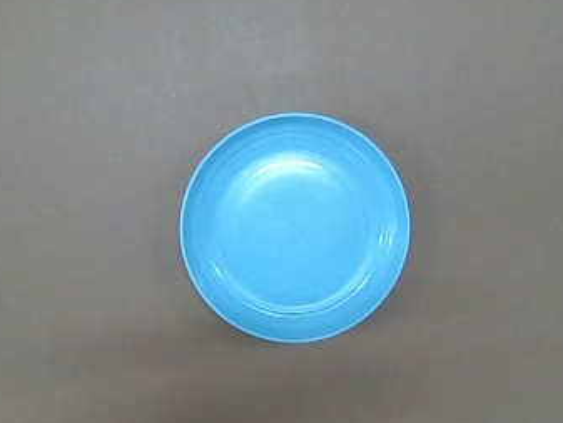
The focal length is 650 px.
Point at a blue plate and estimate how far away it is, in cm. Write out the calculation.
Pixel: (296, 208)
Edge pixels: (181, 228), (408, 228)
Span in the image = 408 - 181 = 227 px
True span ~ 19.5 cm
Depth = focal length * true span / span in the image = 650 * 19.5 / 227 = 55.8 cm
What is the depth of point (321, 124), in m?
0.54
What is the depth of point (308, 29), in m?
0.56
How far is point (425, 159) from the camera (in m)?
0.57
